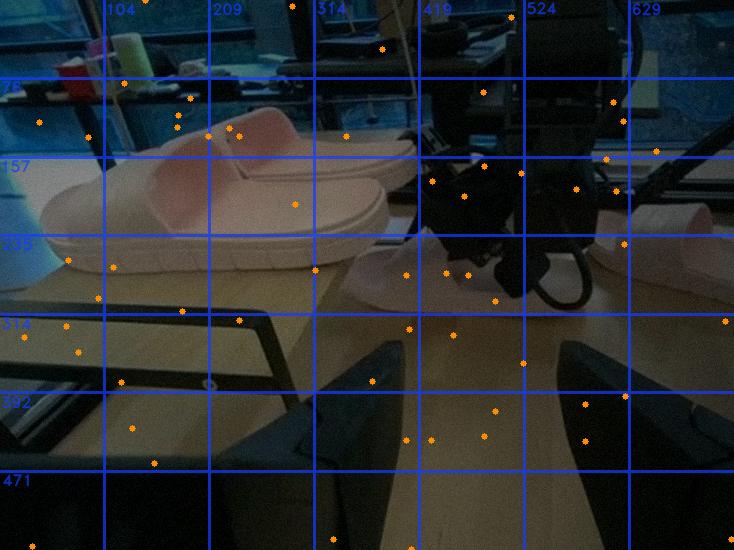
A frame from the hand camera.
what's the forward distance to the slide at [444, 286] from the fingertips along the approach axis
~37.9 cm.

